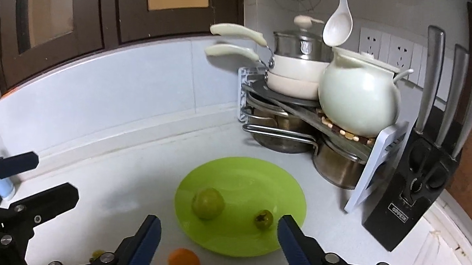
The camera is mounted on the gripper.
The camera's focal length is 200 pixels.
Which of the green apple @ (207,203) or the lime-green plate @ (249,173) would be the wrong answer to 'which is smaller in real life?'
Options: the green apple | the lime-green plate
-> the lime-green plate
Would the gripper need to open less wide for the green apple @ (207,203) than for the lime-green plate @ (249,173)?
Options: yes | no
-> yes
